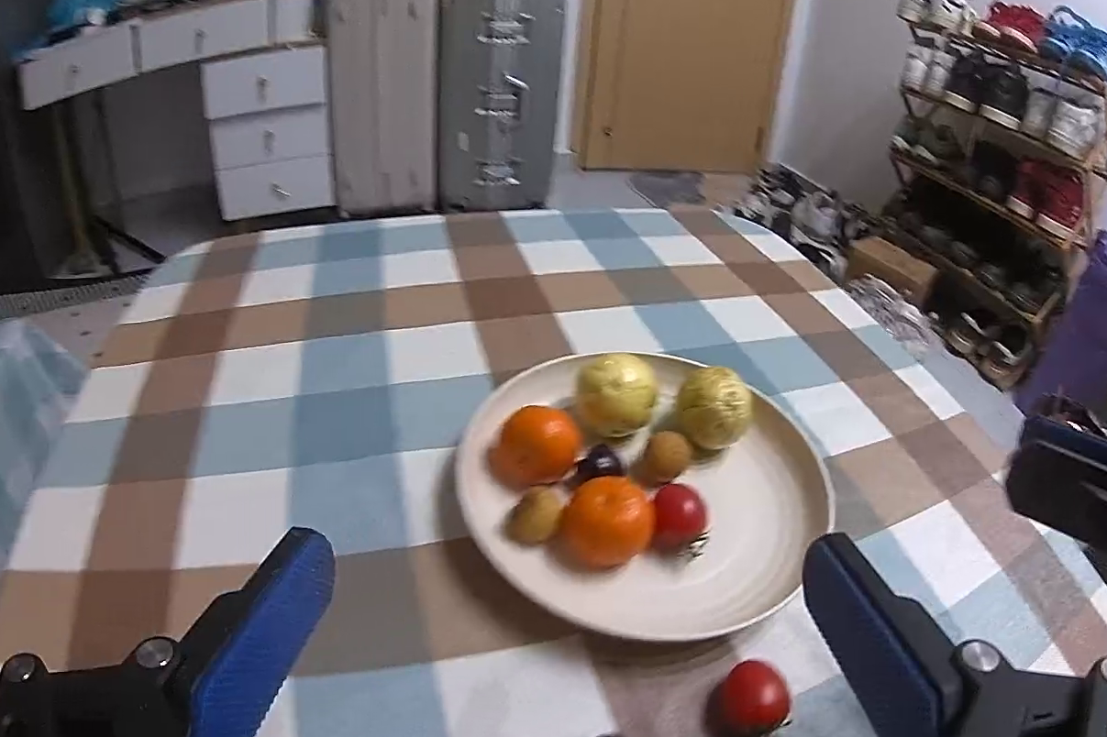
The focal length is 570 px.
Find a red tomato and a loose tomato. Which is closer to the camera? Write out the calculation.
Red tomato: pixel (679, 516), depth ~ 26.0 cm
Loose tomato: pixel (752, 697), depth ~ 19.0 cm
Compare the depths: 19.0 < 26.0
Closer: loose tomato
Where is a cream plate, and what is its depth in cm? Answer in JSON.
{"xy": [752, 557], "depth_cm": 27.1}
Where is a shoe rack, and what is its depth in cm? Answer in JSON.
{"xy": [1009, 163], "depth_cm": 113.9}
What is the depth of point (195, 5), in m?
1.013
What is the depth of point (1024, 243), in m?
1.214
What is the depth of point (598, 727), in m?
0.200
